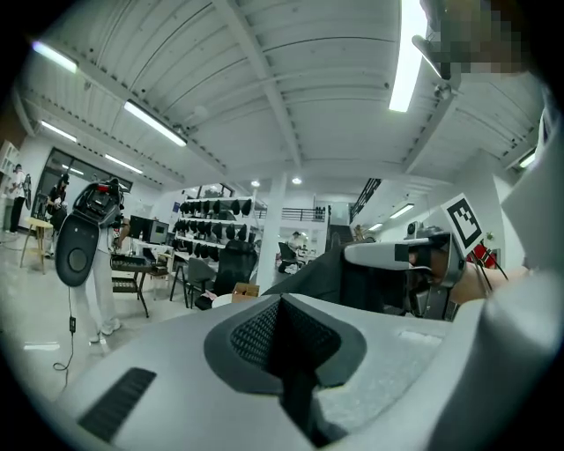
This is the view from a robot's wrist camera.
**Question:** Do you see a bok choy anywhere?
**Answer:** nope

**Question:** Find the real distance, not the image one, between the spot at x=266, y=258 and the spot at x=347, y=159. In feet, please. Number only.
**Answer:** 7.9

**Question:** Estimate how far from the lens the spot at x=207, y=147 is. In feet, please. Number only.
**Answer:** 7.7

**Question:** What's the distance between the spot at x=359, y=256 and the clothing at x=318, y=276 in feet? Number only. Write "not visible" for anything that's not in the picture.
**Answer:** 0.2

